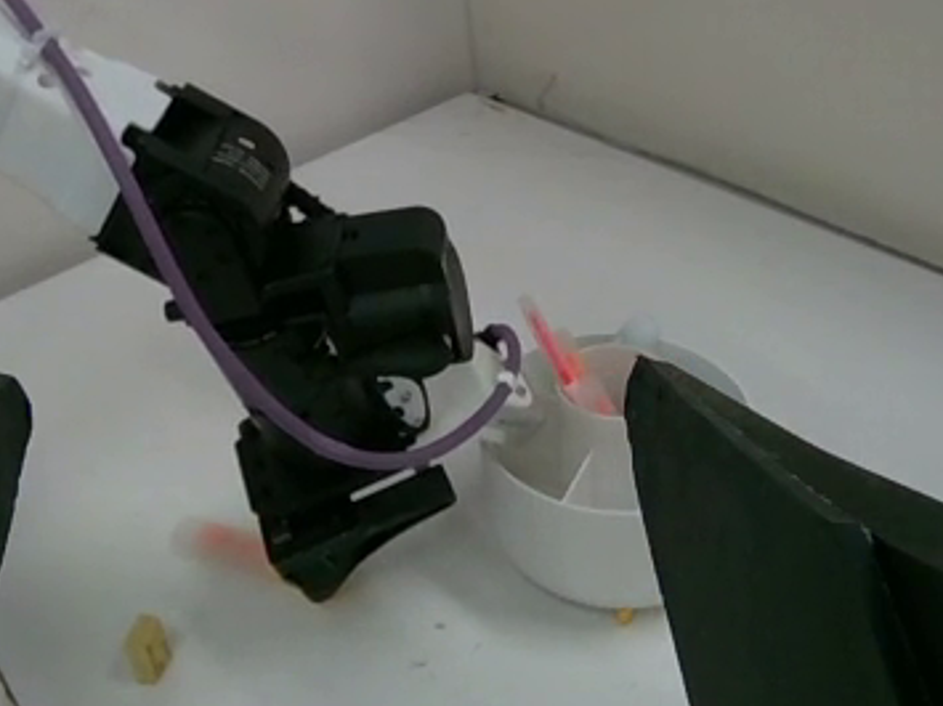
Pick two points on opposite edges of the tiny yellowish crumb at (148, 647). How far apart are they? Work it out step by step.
True size ≈ 3.8 cm
Endpoints: (148, 614), (148, 683)
Size in pixels = 683 - 614 = 69 px
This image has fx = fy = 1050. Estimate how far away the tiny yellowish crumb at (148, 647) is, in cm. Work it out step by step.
Depth = focal length × true size / size in pixels = 1050 × 3.8 / 69 = 57.8 cm
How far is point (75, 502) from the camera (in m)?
0.70
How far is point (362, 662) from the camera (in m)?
0.57
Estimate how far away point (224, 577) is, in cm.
63.2
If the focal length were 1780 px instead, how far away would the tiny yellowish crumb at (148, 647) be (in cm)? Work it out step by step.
Depth = focal length × true size / size in pixels = 1780 × 3.8 / 69 = 98.0 cm
